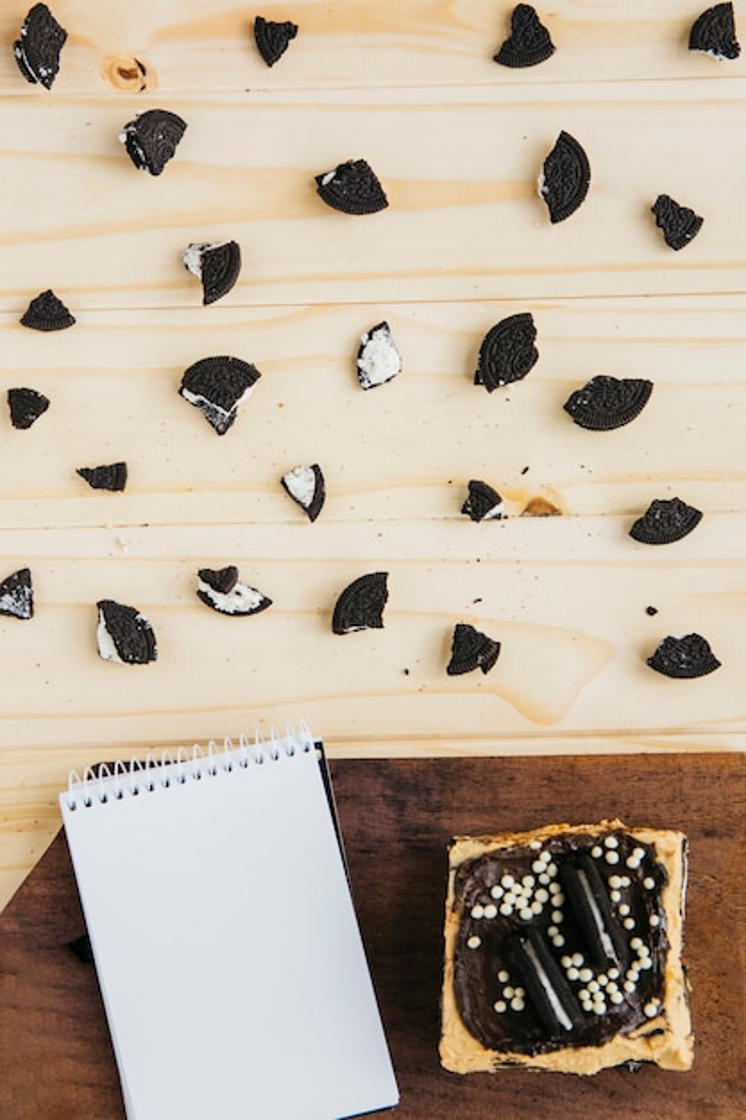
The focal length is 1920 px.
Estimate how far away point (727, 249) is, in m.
0.804
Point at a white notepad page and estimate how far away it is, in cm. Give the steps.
Position in the image: (228, 940)
Edge pixels: (170, 764), (288, 1119)
Apparent size = √((288 - 170)² + (1119 - 764)²) = 374 px
Physical size ≈ 15.4 cm
Depth = focal length · physical size / apparent size = 1920 · 15.4 / 374 = 79.1 cm
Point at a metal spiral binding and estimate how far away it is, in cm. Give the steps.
Position in the image: (181, 766)
Edge pixels: (67, 795), (312, 738)
Apparent size = √((312 - 67)² + (795 - 738)²) = 252 px
Physical size ≈ 10.5 cm
Depth = focal length · physical size / apparent size = 1920 · 10.5 / 252 = 80.0 cm
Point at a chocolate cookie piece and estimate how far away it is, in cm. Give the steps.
Position in the image: (564, 178)
Edge pixels: (559, 220), (569, 135)
Apparent size = √((569 - 559)² + (220 - 135)²) = 86 px
Physical size ≈ 3.6 cm
Depth = focal length · physical size / apparent size = 1920 · 3.6 / 86 = 80.4 cm
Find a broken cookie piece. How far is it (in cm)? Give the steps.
Position in the image: (219, 389)
Edge pixels: (195, 407), (249, 364)
Apparent size = √((249 - 195)² + (407 - 364)²) = 69 px
Physical size ≈ 2.9 cm
Depth = focal length · physical size / apparent size = 1920 · 2.9 / 69 = 80.7 cm
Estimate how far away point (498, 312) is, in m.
0.808
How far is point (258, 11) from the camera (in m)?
0.803
